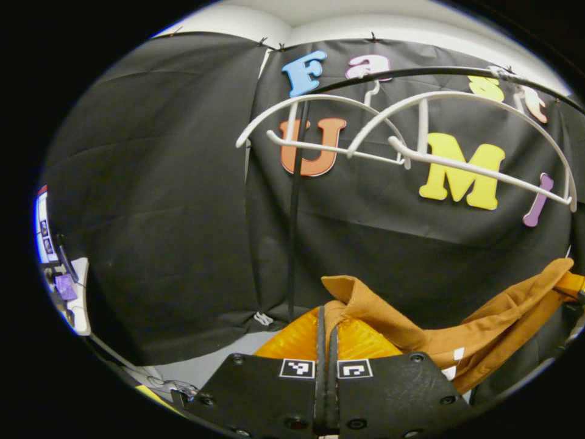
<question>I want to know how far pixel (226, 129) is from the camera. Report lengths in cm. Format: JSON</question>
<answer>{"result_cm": 75.3}</answer>
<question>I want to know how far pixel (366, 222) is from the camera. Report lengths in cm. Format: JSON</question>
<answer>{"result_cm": 68.7}</answer>
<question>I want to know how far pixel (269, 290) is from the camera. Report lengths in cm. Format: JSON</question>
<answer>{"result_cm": 109.4}</answer>
